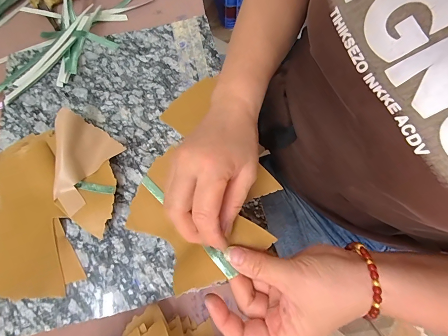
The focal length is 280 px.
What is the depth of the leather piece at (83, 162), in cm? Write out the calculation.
Edge pixels: (63, 108), (100, 238)
Actual span ≈ 15.2 cm
Span in the image = √((100 - 63)² + (238 - 108)²) = 135 px
Depth = focal length × actual span / span in the image = 280 × 15.2 / 135 = 31.5 cm
